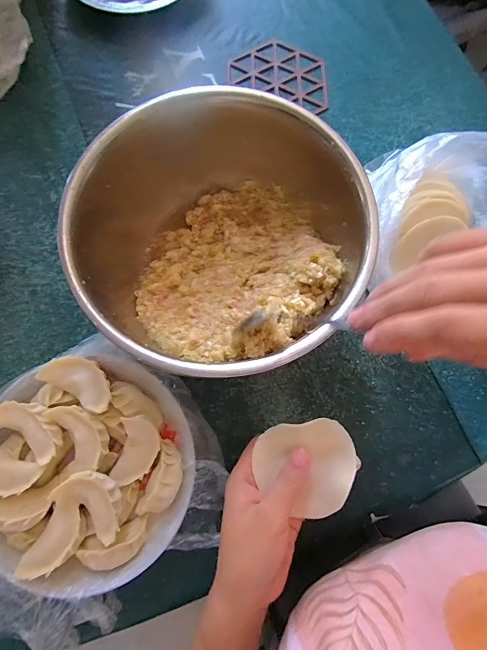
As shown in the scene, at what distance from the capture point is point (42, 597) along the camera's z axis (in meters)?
0.284

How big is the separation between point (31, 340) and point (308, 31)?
520 millimetres

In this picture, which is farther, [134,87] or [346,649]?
[134,87]

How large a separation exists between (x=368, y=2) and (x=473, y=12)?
536 mm

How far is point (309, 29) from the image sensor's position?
1.576 feet

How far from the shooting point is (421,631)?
21.6 cm

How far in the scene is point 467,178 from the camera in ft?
1.249

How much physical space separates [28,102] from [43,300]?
264 mm

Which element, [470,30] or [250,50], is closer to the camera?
[250,50]

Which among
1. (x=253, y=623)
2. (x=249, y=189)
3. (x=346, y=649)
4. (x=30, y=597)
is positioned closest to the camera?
(x=346, y=649)

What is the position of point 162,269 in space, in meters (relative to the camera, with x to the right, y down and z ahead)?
(-0.086, -0.059, 0.382)

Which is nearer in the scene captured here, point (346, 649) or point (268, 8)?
point (346, 649)

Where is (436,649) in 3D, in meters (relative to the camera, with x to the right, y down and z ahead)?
(0.109, 0.183, 0.204)

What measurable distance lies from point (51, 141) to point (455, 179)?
0.464 m

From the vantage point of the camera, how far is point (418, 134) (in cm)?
44.1

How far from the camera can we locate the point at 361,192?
1.003ft

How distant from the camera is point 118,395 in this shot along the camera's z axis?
32.9 centimetres

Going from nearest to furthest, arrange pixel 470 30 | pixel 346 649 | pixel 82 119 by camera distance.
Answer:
pixel 346 649
pixel 82 119
pixel 470 30

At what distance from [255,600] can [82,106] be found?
543 millimetres

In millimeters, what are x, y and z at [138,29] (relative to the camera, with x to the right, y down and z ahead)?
(-136, -383, 467)

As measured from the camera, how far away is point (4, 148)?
434 mm

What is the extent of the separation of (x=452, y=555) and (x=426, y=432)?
5.30 inches

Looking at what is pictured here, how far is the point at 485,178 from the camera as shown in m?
0.377
